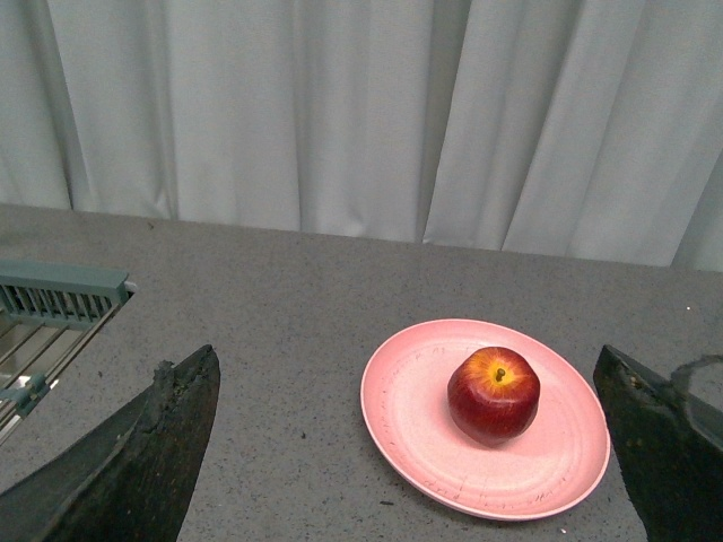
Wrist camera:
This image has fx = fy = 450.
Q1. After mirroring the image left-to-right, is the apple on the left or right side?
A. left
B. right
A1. A

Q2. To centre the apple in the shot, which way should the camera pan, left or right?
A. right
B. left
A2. A

